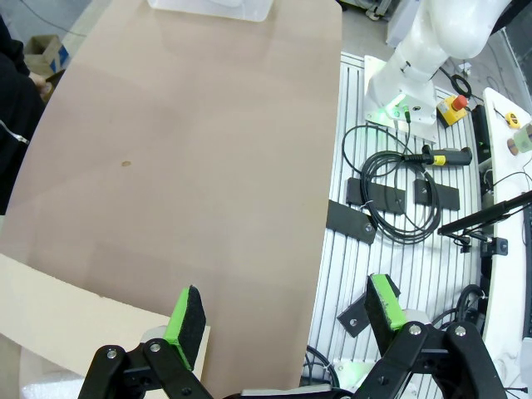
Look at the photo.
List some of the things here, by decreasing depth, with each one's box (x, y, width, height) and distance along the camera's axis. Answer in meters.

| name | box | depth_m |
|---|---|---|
| cardboard box | [24, 35, 45, 43] | 1.358 |
| yellow tape measure | [505, 112, 15, 17] | 0.742 |
| black metal block | [414, 179, 46, 31] | 0.703 |
| black metal block | [346, 178, 60, 36] | 0.678 |
| black metal block | [326, 200, 50, 44] | 0.650 |
| black metal block | [337, 274, 64, 63] | 0.589 |

